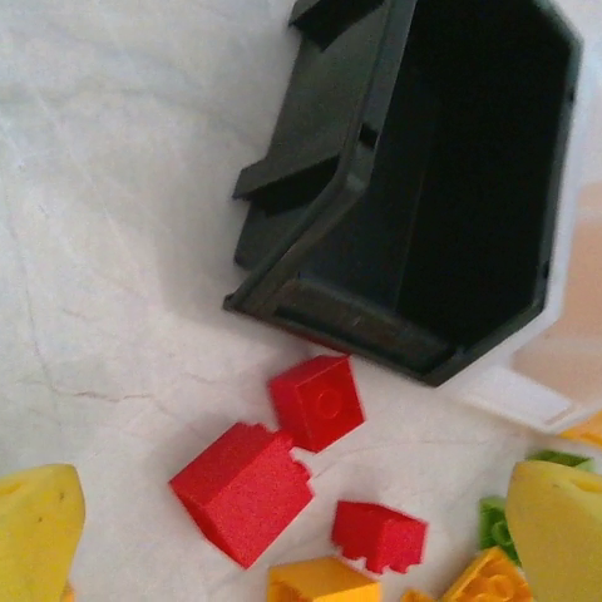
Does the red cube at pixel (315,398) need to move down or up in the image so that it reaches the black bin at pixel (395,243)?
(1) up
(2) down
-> 1
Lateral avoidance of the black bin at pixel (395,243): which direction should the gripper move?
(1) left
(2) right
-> 1
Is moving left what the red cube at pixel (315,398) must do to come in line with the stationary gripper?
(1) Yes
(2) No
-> 1
